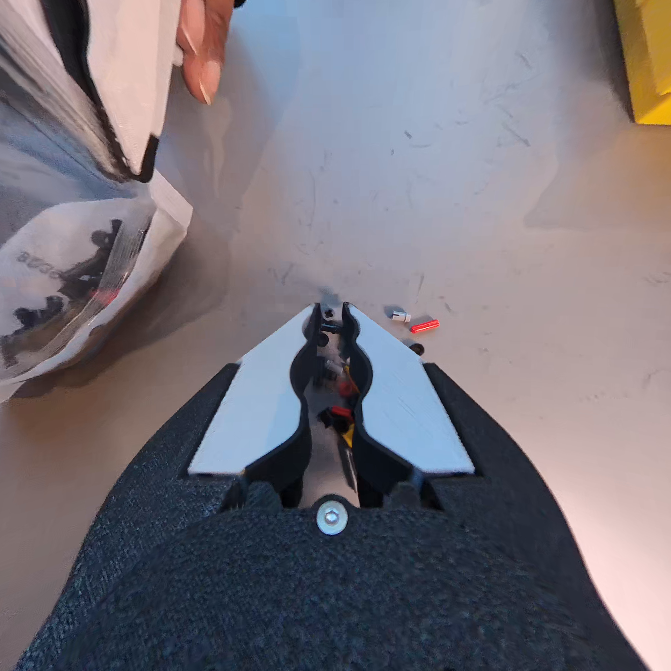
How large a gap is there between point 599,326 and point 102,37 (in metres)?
0.256

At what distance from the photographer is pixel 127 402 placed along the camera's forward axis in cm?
14.4

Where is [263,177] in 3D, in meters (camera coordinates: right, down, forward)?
(-0.042, -0.092, 0.165)

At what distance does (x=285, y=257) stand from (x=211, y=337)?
2.36 inches

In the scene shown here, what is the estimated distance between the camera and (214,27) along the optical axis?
11.5 cm

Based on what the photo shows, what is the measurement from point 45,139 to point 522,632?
0.532 feet

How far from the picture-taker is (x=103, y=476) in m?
0.139

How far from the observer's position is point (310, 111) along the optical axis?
17.2 centimetres

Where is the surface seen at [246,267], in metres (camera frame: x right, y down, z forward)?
(-0.050, -0.038, 0.158)

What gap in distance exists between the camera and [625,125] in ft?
0.629

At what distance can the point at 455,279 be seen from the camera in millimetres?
168

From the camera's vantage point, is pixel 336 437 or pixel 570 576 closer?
pixel 570 576

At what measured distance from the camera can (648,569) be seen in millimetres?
157

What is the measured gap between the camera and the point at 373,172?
0.562 feet

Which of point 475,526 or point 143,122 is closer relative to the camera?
point 475,526

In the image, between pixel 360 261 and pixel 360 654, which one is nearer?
pixel 360 654

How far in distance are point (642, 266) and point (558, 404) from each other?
108 mm
